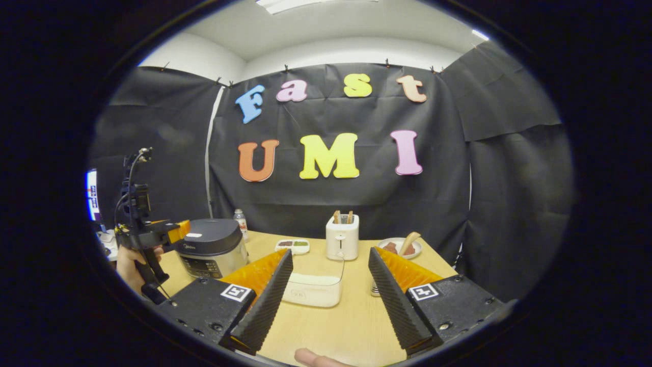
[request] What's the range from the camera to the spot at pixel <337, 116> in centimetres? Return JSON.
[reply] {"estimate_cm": 95.7}
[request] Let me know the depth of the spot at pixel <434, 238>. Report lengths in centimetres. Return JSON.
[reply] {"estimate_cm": 81.3}
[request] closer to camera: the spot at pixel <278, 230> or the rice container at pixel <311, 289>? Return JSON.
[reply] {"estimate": "rice container at pixel <311, 289>"}
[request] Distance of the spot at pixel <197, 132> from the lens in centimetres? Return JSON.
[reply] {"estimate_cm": 85.5}
